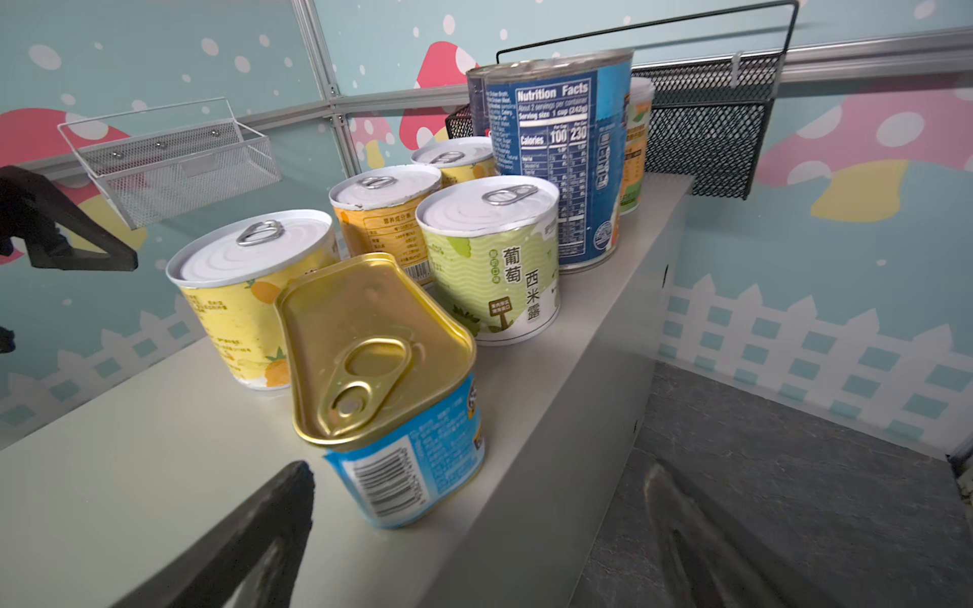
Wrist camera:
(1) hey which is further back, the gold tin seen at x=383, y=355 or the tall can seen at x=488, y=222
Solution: The tall can
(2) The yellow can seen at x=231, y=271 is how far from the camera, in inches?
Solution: ~6.0 inches
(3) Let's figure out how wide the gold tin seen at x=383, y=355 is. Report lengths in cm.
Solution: ~5.3 centimetres
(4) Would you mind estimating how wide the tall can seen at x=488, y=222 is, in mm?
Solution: ~62 millimetres
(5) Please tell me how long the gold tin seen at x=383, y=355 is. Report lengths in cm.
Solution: ~10.5 centimetres
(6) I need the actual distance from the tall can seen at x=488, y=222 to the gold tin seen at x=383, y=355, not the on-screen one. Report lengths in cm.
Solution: ~8.0 centimetres
